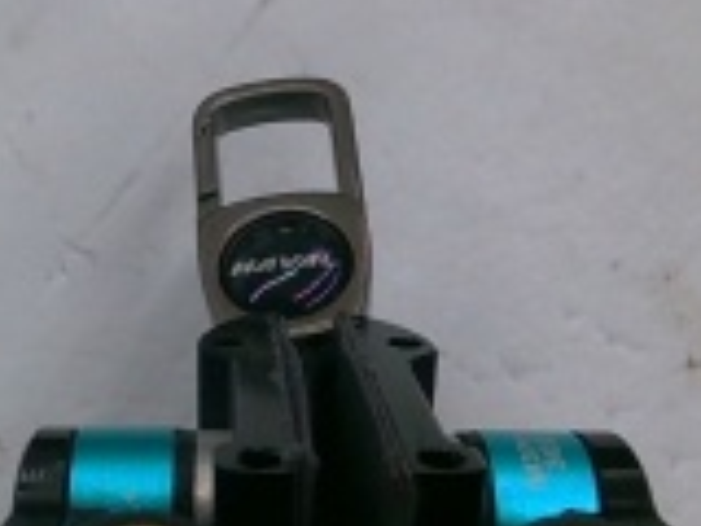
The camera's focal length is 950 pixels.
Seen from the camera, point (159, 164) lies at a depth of 15 cm.
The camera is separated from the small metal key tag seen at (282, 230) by 10 cm.
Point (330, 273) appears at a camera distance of 10 cm.
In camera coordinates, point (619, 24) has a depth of 17 cm.
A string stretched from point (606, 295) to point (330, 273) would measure 7 cm.
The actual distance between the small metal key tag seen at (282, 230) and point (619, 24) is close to 9 cm.
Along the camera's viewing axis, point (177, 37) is 16 cm out.
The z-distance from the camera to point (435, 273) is 15 cm.
